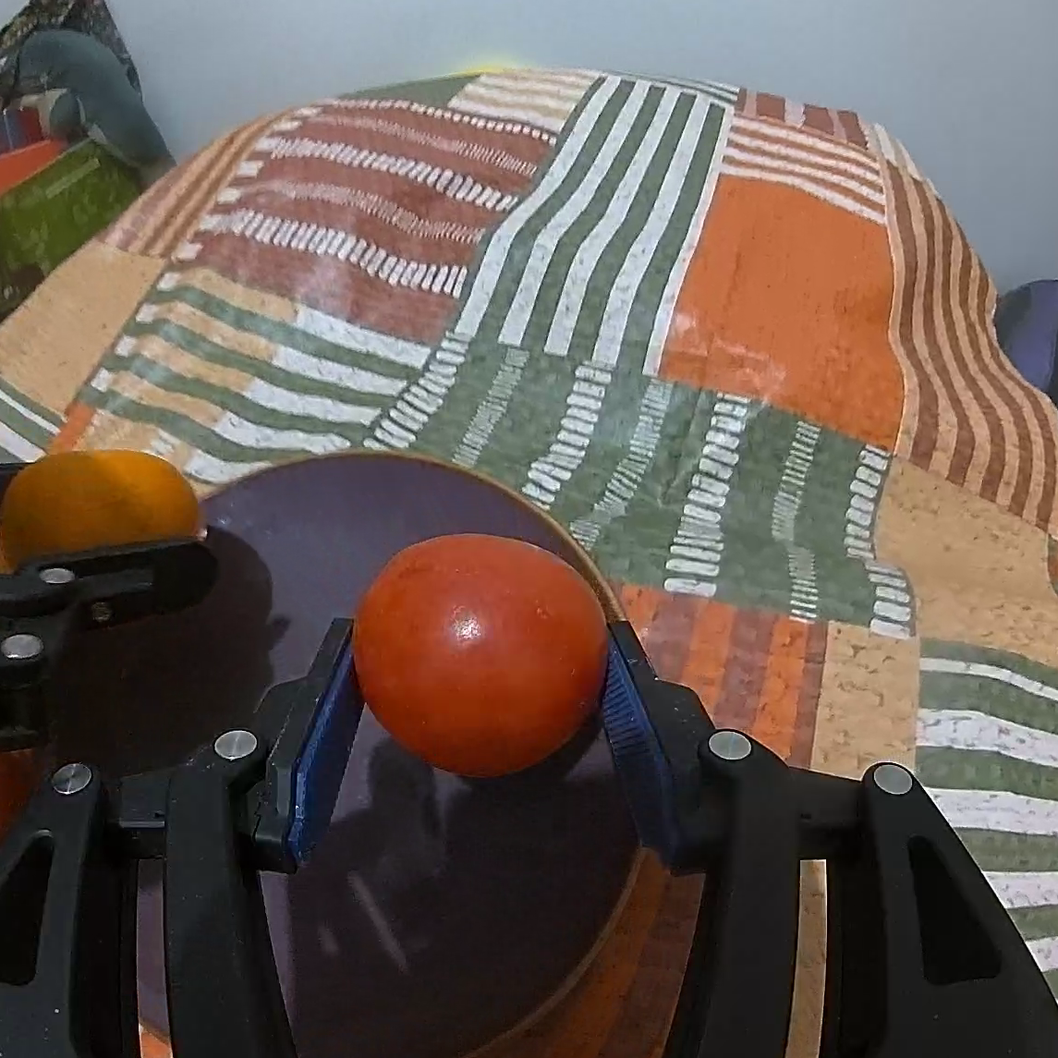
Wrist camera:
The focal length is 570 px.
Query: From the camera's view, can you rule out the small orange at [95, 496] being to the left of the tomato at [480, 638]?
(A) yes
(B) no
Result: (B) no
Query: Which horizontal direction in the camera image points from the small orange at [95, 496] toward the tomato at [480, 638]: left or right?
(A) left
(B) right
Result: (B) right
